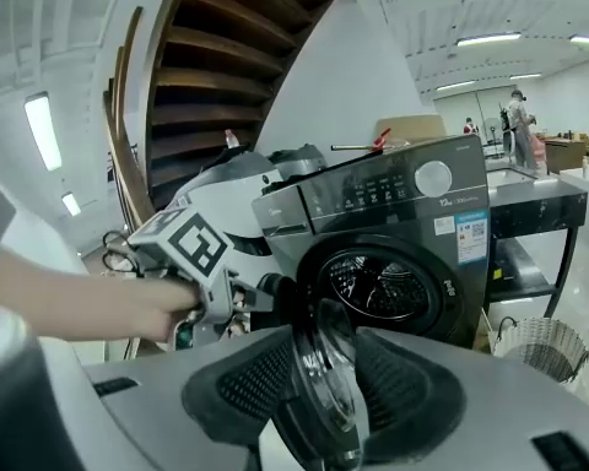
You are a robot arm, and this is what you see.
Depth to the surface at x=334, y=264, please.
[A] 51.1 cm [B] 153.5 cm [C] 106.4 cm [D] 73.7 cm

A

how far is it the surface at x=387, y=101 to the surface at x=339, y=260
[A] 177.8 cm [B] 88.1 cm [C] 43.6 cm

A

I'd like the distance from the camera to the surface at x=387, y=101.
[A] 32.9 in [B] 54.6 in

B

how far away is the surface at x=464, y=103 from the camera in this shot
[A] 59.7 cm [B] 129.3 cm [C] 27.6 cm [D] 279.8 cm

D

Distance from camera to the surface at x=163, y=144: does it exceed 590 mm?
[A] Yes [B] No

A

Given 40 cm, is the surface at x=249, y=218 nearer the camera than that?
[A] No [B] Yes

A

